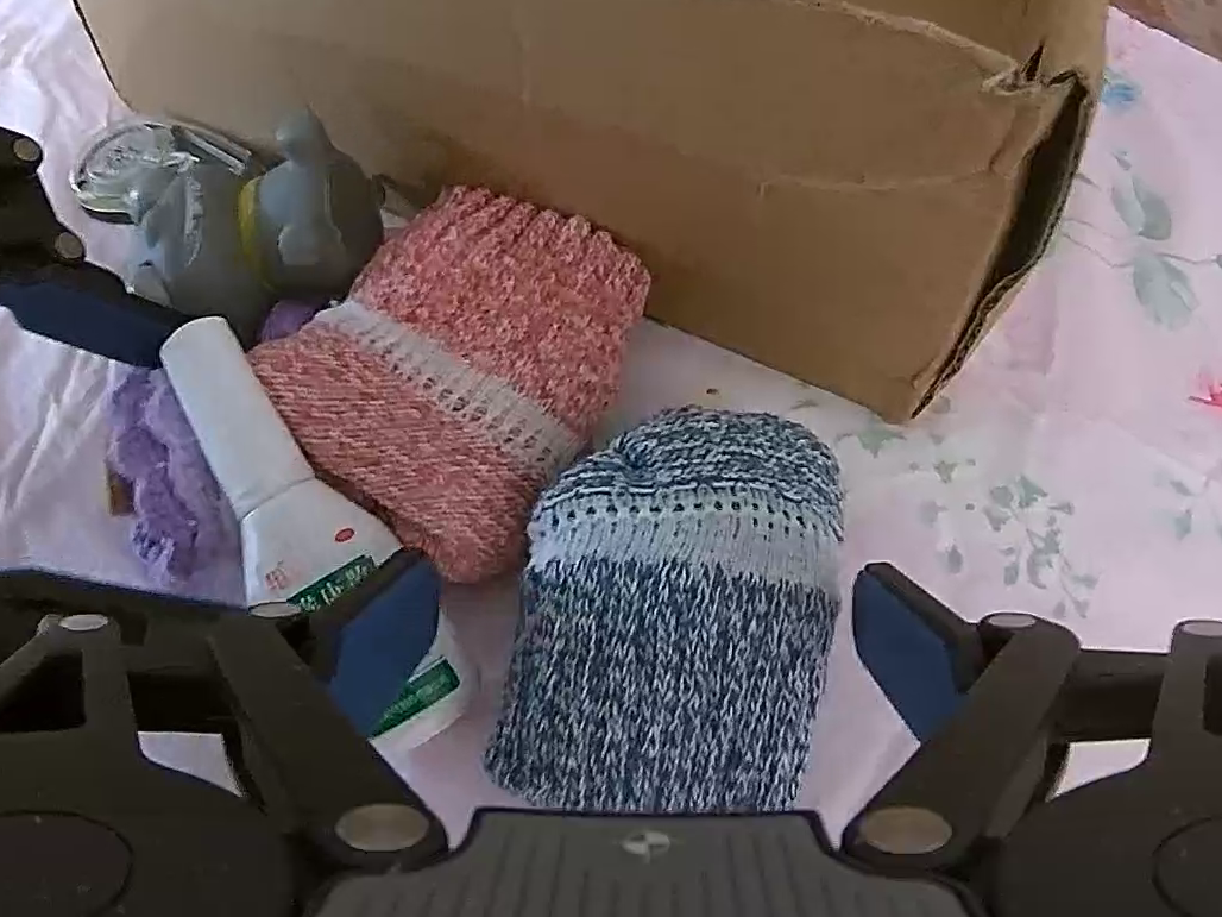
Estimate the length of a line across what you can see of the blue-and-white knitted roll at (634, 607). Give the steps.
Real size ≈ 5.6 cm
Edge pixels: (522, 586), (831, 644)
Size in the image = √((831 - 522)² + (644 - 586)²) = 314 px
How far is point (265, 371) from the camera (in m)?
0.17
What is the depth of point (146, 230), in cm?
19.0
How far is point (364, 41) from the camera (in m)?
0.18
